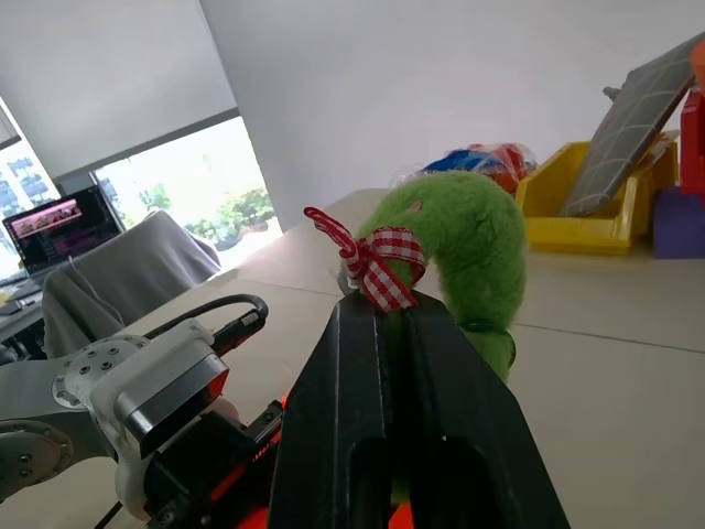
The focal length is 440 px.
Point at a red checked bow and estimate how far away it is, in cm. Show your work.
Location: (366, 254)
Edge pixels: (347, 266), (398, 228)
Span in pixels = sqrt((398 - 347)^2 + (266 - 228)^2) = 64 px
Actual span ≈ 1.4 cm
Depth = focal length * actual span / span in pixels = 440 * 1.4 / 64 = 9.6 cm
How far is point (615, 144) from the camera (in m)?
0.434
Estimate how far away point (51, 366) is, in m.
0.252
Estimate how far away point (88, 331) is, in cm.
93.8
